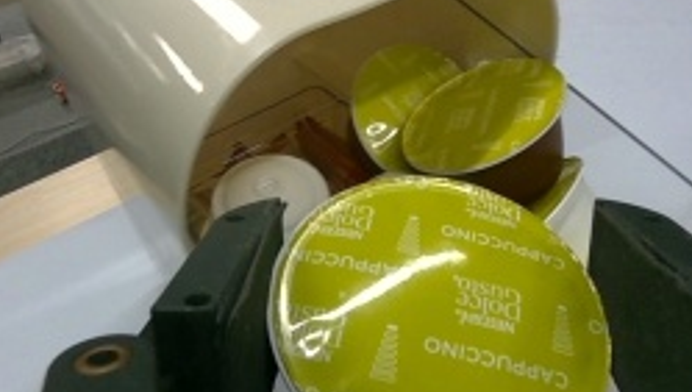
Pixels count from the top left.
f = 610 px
Length of the straight line joining the spot at (629,234) and the dome @ (218,20) (inches)? Roughly is fine. Return JSON.
Answer:
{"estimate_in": 4}
Is it the case that the spot at (293,337) lies farther from the camera than the dome @ (218,20)? Return JSON.
Answer:
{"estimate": false}
Where along the depth axis is the yellow-green Dolce Gusto Cappuccino capsule @ (440,348), counting from the camera (inches)? Roughly is fine. Return JSON.
Answer:
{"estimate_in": 3}
Judge whether the spot at (498,340) lies more than 1 inch away from the camera. Return JSON.
Answer:
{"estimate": true}
I'm checking: the spot at (529,115) further than 10 inches from the camera? Return JSON.
Answer:
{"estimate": false}
Order the spot at (507,123) and the spot at (265,20) by distance to the camera: which is closest? Return JSON.
Answer:
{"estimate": "spot at (265,20)"}
What's the camera depth reading for the spot at (412,309) (inches)? Roughly is fine. Return JSON.
Answer:
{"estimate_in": 4}
